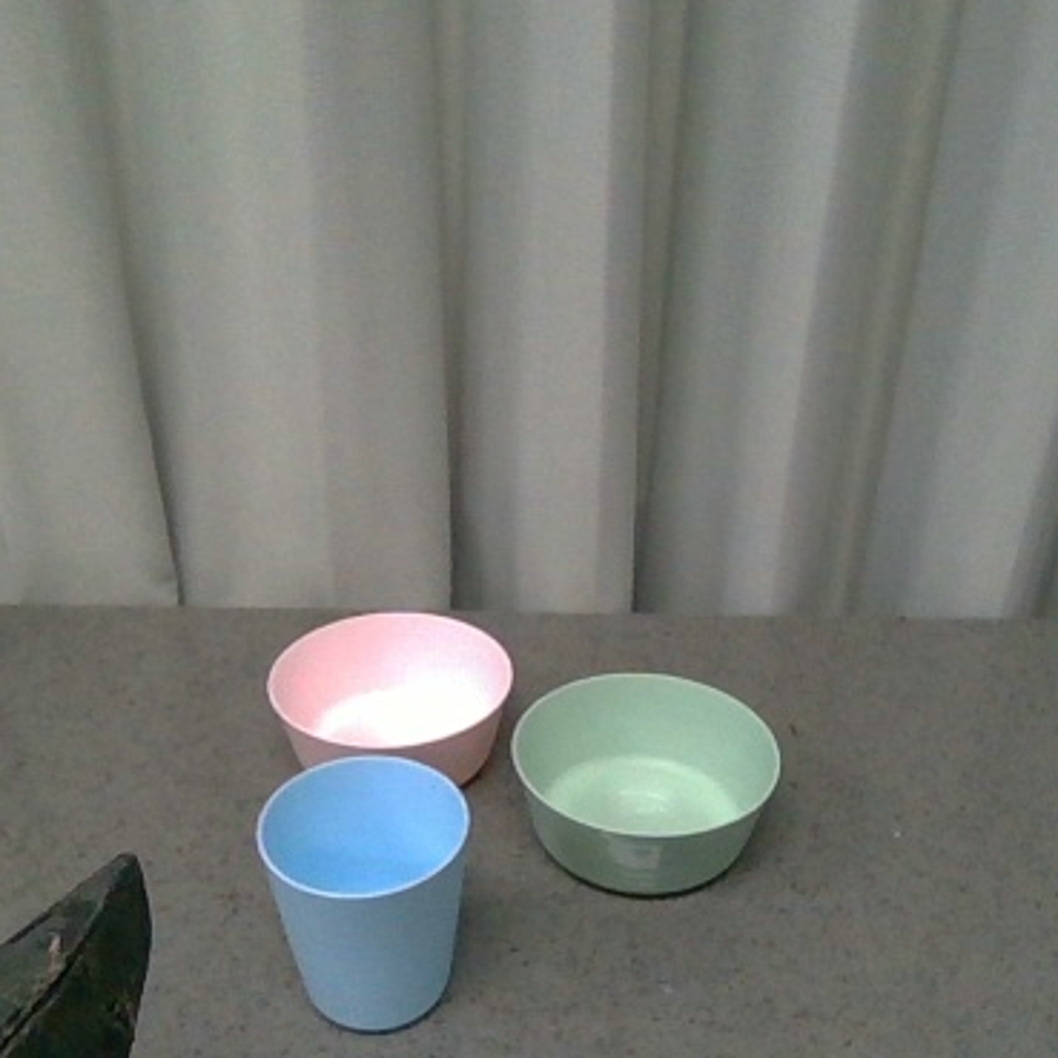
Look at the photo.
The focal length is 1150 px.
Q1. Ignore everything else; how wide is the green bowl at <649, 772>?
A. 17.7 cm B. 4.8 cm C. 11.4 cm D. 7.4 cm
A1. C

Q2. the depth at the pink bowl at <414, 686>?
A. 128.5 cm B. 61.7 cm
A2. B

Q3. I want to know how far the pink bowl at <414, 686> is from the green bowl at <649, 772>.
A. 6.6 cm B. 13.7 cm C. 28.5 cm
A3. B

